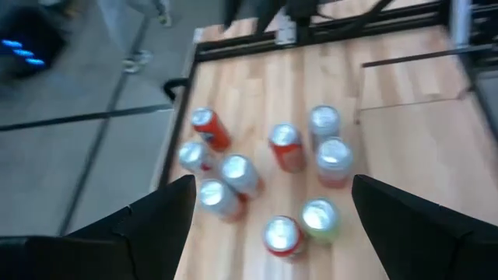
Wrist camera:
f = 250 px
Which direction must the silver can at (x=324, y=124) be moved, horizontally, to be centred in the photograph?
left

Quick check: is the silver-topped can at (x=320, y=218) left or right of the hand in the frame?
right

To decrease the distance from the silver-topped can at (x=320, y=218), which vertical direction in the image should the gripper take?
down

